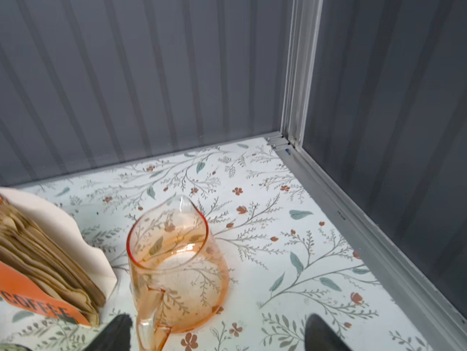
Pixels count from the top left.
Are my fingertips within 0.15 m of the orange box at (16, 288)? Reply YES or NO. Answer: NO
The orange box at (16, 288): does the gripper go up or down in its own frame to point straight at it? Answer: down
